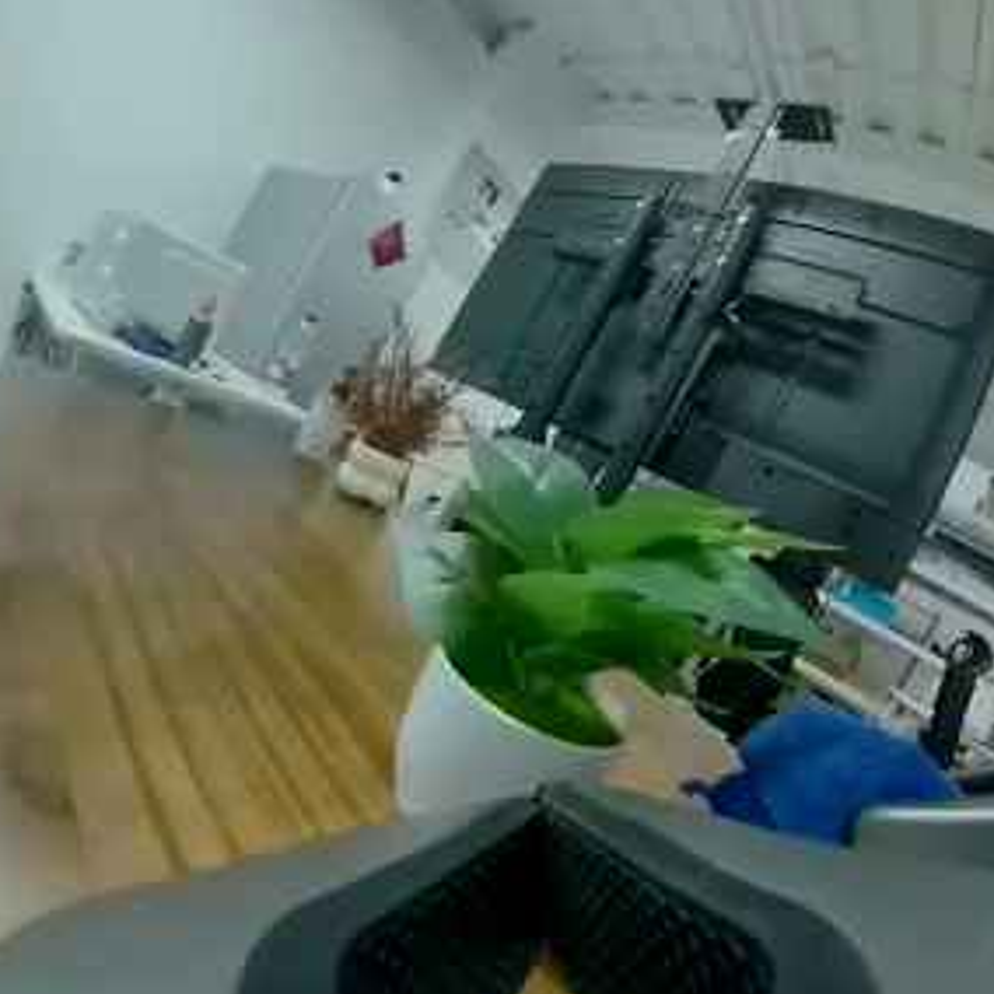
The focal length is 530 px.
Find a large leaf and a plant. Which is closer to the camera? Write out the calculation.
Large leaf: pixel (530, 491), depth ≈ 21.7 cm
Plant: pixel (397, 407), depth ≈ 72.3 cm
Compare the depths: 21.7 < 72.3
Closer to the camera: large leaf
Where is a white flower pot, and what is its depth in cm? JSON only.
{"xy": [460, 754], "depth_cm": 19.3}
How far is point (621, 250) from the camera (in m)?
0.901
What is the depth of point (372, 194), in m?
1.527
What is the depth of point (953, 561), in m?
3.118
